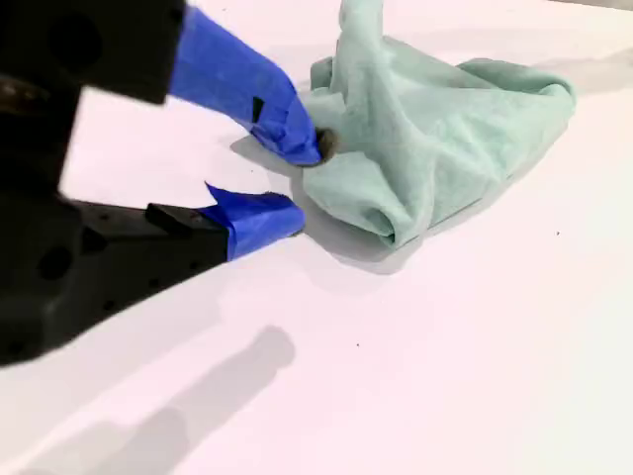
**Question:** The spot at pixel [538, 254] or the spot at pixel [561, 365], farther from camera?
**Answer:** spot at pixel [538, 254]

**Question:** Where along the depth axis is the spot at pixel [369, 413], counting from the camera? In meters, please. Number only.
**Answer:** 0.122

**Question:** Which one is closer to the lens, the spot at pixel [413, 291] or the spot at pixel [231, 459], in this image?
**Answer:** spot at pixel [231, 459]

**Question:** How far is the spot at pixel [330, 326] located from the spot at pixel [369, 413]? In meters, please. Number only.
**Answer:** 0.033

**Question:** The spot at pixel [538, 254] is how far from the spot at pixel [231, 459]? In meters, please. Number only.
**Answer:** 0.131

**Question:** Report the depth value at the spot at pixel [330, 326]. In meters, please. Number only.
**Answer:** 0.145

